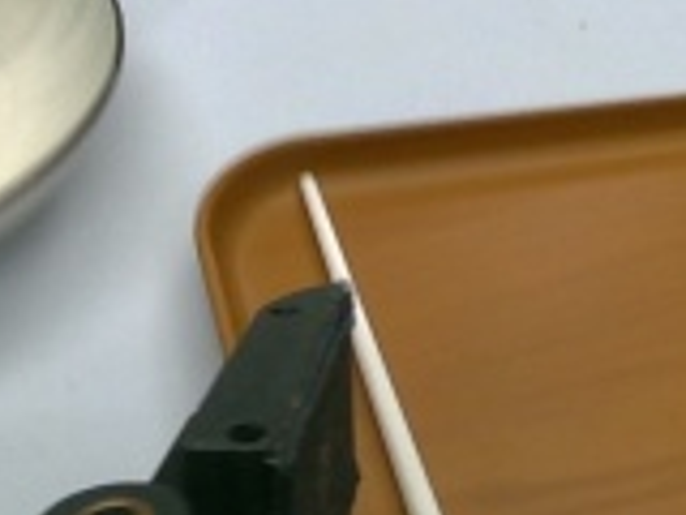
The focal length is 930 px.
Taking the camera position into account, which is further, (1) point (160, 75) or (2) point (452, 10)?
(2) point (452, 10)

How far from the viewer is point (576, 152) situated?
25.7 cm

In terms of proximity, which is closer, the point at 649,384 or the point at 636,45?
the point at 649,384

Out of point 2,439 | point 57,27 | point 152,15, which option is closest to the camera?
point 2,439

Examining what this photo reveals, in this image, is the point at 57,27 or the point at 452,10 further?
the point at 452,10

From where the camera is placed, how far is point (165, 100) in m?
0.268

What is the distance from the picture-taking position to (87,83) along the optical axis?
9.02 inches

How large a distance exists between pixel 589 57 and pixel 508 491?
0.172 metres

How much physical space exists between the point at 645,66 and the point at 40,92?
0.183 m

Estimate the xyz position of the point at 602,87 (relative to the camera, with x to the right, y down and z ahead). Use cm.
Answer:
(8.2, -5.3, 28.8)

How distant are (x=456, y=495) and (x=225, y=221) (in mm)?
88

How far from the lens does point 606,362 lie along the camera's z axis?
20.3 cm

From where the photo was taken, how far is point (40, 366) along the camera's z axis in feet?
0.654

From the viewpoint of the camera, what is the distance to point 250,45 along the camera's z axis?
0.292 m

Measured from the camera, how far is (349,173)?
0.796ft

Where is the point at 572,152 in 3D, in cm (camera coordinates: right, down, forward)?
(6.5, -2.9, 25.7)

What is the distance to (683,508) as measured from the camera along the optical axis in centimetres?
17.6

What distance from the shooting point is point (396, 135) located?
0.243 metres

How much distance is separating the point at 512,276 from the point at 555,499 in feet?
0.201

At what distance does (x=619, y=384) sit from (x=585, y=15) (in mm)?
168

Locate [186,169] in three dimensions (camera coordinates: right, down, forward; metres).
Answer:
(-0.039, -0.022, 0.248)

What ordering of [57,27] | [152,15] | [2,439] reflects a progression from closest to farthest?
[2,439]
[57,27]
[152,15]

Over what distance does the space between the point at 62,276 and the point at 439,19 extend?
0.157 meters
